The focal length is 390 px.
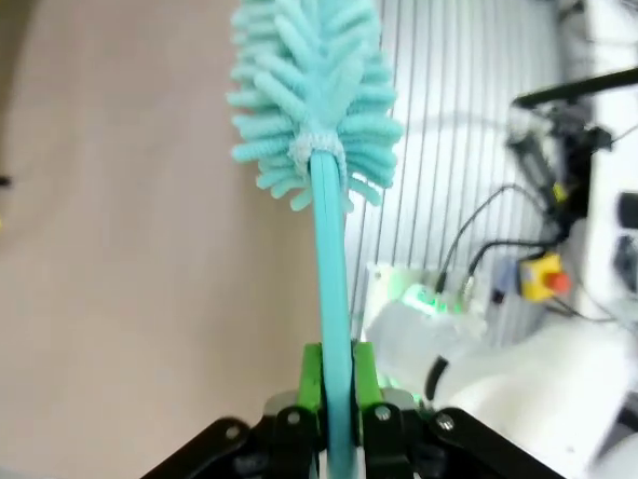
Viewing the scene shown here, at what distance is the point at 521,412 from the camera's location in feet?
0.957

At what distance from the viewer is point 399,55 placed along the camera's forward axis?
0.590 metres

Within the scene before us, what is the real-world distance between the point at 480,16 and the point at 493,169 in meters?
0.304

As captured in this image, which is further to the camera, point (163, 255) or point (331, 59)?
point (163, 255)

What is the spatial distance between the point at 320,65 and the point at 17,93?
0.417 meters

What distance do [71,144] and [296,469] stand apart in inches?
16.36

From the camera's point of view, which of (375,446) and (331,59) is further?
(331,59)

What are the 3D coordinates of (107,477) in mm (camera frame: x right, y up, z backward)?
(-280, -312, -395)

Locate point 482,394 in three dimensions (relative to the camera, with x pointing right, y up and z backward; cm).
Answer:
(16.9, -15.9, -36.0)

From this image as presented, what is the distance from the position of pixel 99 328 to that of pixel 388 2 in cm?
65.2

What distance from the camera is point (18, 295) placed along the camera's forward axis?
1.163 ft

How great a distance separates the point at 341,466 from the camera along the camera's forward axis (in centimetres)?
10.9

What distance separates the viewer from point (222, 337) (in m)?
0.419

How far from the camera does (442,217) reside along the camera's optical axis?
621 millimetres

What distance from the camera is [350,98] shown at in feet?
0.427

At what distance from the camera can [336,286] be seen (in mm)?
124

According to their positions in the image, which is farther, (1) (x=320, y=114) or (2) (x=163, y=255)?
(2) (x=163, y=255)
